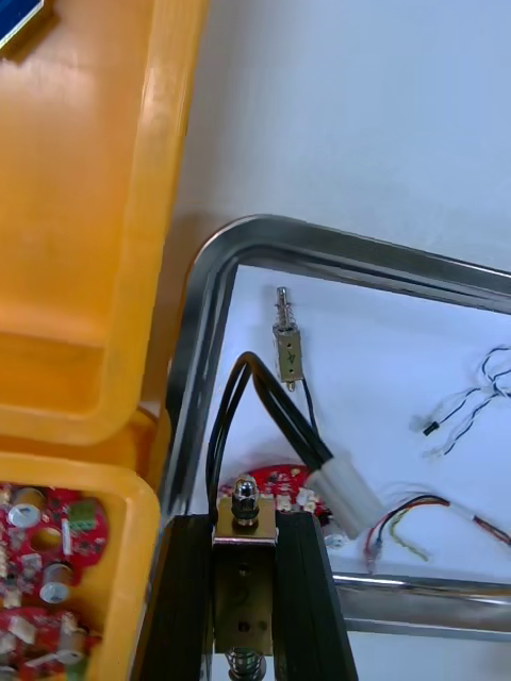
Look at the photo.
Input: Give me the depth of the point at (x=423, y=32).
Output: Approximately 7.9 in
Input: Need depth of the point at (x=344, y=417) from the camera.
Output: Approximately 10.4 in
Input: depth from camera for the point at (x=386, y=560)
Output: Approximately 12.1 in
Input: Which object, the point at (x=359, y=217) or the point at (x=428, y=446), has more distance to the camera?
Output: The point at (x=428, y=446)
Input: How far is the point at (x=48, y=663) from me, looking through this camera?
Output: Approximately 11.2 in
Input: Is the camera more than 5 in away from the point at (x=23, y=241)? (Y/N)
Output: Y
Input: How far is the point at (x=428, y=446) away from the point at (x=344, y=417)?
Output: Approximately 2.6 in
